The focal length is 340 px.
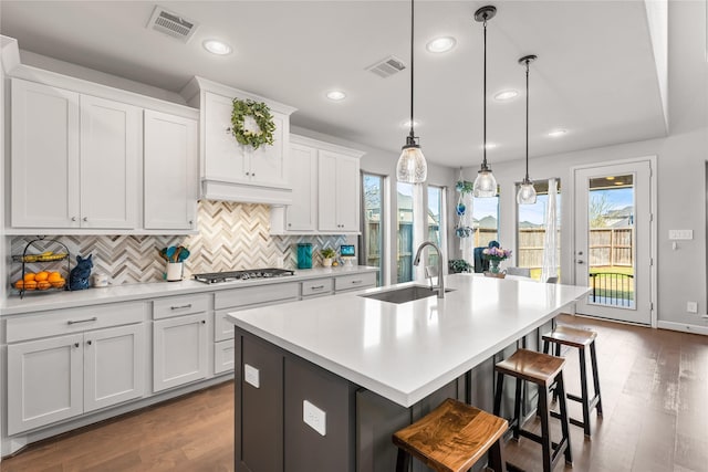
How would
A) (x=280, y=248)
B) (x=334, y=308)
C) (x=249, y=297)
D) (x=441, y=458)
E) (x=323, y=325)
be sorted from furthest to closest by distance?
(x=280, y=248), (x=249, y=297), (x=334, y=308), (x=323, y=325), (x=441, y=458)

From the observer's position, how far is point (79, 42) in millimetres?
2406

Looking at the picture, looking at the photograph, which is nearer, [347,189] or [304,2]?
[304,2]

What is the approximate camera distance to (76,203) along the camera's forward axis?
2.45 meters

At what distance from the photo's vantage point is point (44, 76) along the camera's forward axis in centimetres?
231

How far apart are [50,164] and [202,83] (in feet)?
4.24

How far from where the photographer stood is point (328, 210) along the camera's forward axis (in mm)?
4180

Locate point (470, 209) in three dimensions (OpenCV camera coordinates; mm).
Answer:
(2330, -530, 6707)

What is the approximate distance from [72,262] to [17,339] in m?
0.76

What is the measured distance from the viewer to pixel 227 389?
2.97 meters

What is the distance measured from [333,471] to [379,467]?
178 millimetres

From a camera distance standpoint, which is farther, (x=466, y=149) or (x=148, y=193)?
(x=466, y=149)

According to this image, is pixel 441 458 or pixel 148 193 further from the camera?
pixel 148 193

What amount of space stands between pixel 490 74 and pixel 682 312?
14.7ft

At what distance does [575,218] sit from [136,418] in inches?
246

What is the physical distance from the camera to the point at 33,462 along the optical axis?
203cm

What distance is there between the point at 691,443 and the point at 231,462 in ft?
9.68

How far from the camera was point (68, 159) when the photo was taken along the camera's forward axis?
2412mm

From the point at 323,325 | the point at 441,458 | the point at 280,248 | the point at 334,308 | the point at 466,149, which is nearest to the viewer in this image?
the point at 441,458

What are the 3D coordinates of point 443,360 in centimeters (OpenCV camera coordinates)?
(31, 44, 117)

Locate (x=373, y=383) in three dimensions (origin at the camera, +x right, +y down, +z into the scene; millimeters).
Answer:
(60, 455, 1040)

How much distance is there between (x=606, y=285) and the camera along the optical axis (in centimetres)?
529

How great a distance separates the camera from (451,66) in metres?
2.70
